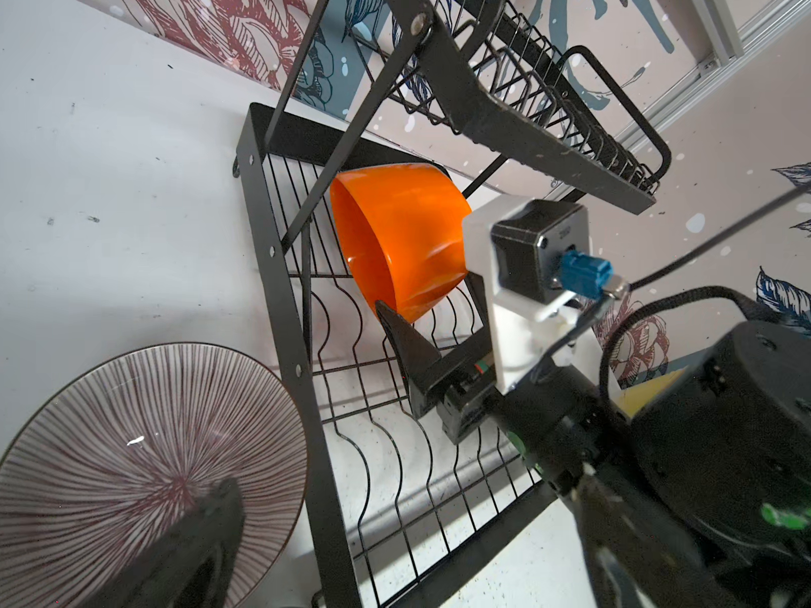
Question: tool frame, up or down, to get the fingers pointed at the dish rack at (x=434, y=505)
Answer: down

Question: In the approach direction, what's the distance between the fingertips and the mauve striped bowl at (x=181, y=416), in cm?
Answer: 8.2 cm

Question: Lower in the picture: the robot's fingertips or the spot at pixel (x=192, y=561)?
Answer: the spot at pixel (x=192, y=561)

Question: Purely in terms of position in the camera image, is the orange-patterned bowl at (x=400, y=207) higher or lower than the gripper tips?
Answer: higher

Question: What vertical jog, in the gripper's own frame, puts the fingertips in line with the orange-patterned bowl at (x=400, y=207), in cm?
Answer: up: 3.6 cm

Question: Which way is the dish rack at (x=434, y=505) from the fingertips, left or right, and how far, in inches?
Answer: right: 1.0 in

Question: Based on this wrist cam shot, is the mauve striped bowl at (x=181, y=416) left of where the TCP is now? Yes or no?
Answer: yes

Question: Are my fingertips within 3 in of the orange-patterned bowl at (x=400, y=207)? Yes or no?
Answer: no

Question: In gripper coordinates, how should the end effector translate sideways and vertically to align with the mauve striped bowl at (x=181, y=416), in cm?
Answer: left: 12.4 cm, down: 5.3 cm

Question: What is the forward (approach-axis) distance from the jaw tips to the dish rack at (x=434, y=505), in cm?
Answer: 13.1 cm

